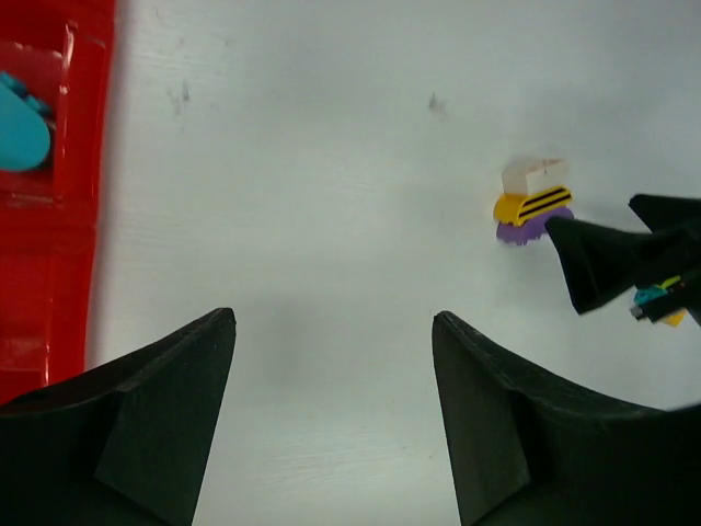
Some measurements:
Camera-to-spot at pixel (175, 294) range? Round it. Answer in a sentence. Answer: Looking through the camera, the spot at pixel (175, 294) is about 31 cm away.
Camera-to-spot at pixel (190, 295) range? Round it. Answer in a sentence. Answer: Looking through the camera, the spot at pixel (190, 295) is about 32 cm away.
Camera-to-spot at pixel (547, 287) range? Round it. Answer in a sentence. Answer: Looking through the camera, the spot at pixel (547, 287) is about 43 cm away.
